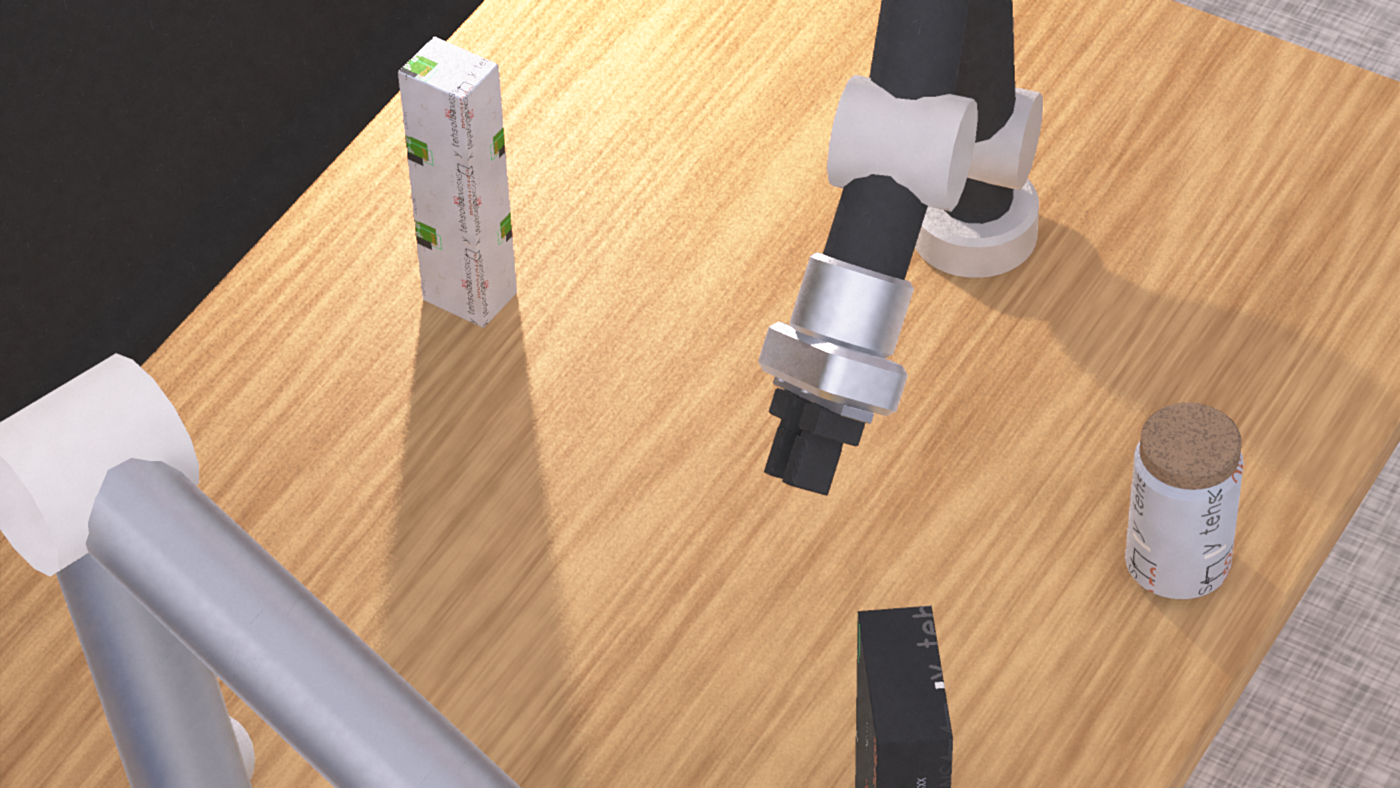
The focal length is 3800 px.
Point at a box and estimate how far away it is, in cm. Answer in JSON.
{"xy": [458, 180], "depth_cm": 229.4}
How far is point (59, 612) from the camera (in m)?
2.231
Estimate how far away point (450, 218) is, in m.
2.324
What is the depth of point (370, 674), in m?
1.337
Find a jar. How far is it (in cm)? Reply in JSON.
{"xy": [1184, 501], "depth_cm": 214.9}
